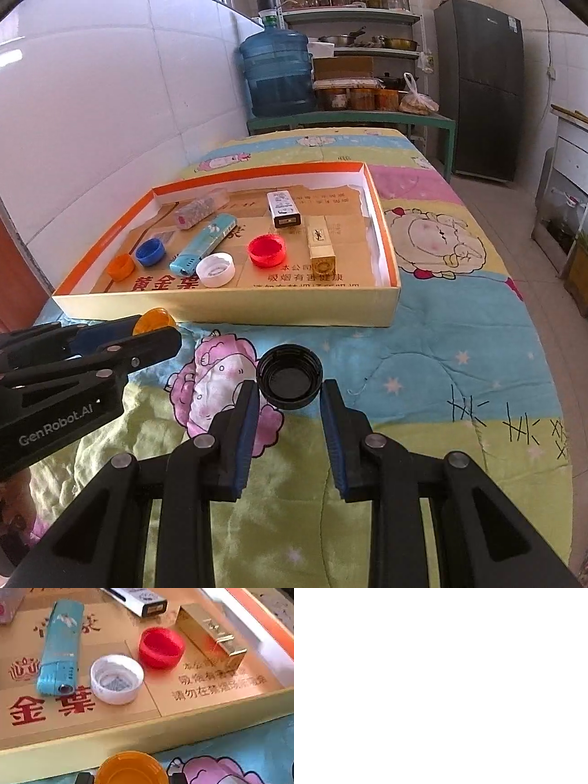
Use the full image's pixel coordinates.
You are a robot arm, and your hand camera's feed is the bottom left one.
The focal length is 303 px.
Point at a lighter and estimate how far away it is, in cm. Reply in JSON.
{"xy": [61, 647], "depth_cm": 18.0}
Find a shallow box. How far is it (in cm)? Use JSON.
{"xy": [61, 759], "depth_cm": 12.9}
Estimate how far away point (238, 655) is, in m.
0.198
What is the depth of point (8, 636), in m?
0.196
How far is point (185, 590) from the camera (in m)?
0.277
